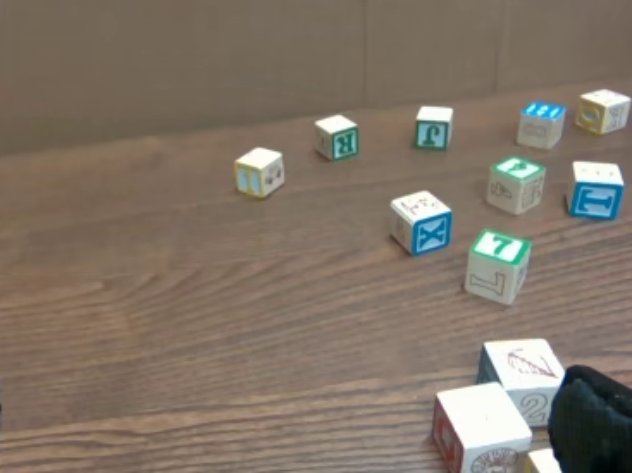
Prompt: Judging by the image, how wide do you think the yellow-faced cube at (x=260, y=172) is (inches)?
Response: Maybe 1.5 inches.

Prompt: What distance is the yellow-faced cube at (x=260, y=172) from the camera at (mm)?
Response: It's 463 millimetres away.

